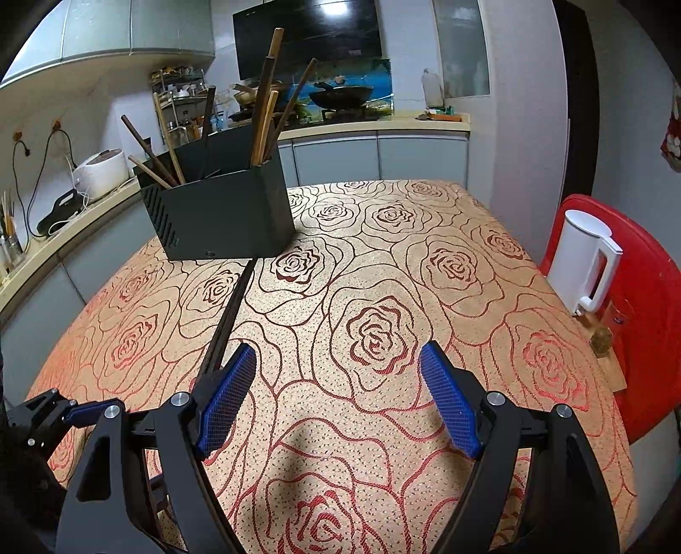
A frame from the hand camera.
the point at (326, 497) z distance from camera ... 4.2 in.
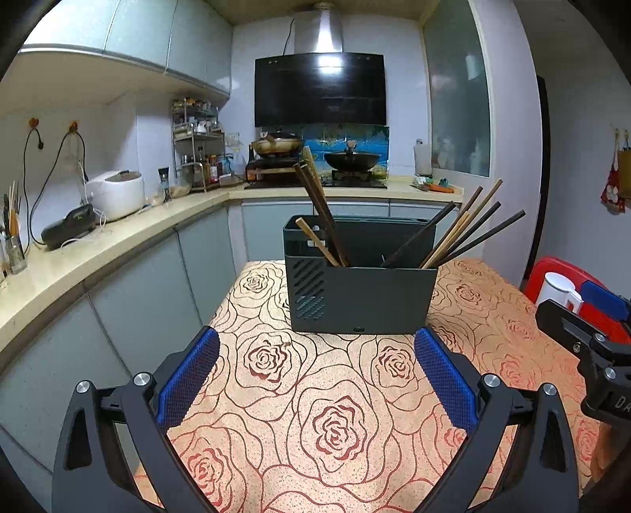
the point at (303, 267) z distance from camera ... 12.6 in.
